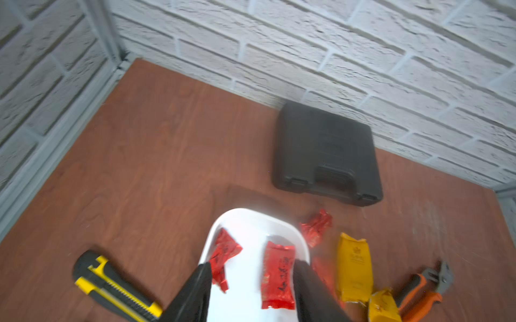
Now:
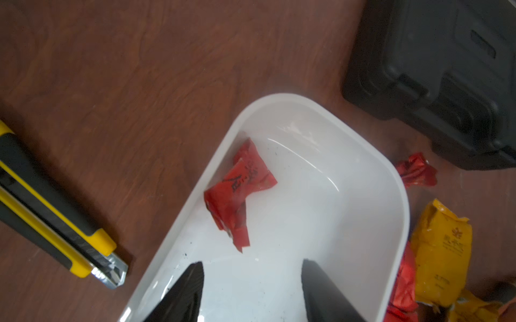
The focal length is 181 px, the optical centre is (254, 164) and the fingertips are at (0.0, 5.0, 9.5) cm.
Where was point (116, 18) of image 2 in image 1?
[148, 186]
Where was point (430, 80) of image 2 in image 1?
[307, 175]
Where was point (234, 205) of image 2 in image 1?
[218, 269]
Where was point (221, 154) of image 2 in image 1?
[207, 247]
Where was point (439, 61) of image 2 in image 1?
[310, 164]
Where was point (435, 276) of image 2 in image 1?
[351, 282]
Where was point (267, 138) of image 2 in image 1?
[232, 226]
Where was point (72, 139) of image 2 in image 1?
[133, 255]
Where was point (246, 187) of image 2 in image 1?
[223, 258]
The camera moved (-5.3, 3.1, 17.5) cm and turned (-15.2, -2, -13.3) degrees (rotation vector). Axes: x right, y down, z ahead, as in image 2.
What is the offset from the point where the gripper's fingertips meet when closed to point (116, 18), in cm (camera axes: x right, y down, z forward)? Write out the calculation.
In image 1: (148, 186)
Lens distortion: small, but non-square pixels can throw off triangulation
Depth ≈ 17.1 cm
Right of the camera ≈ -13.1 cm
Down from the camera ≈ -13.0 cm
From the fingertips = (right, down, depth) − fingertips = (-13.1, -13.0, 17.1) − (0.0, 5.0, 9.5) = (-13.1, -18.0, 7.6) cm
Between the fingers? no
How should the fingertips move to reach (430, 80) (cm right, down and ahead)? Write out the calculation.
In image 1: (307, 175)
Lens distortion: small
Corrected for the turn = (307, 175) rotated by (15.2, 2, 13.3) degrees = (316, 140)
Disparity in x = 316 − 430 = -114 px
Pixels from centre = 316 − 254 = 62 px
Depth = (focal length × move right − pixels from centre × move ahead) / disparity = (181 × (-5.3) − 62 × 17.5) / (-114) = (-959.3 − 1085) / (-114) = -2044.3 / (-114) = 17.9 cm
Right of the camera ≈ 17.4 cm
Down from the camera ≈ -7.8 cm
From the fingertips = (right, down, depth) − fingertips = (17.4, -7.8, 17.9) − (0.0, 5.0, 9.5) = (17.4, -12.8, 8.4) cm
Between the fingers? no
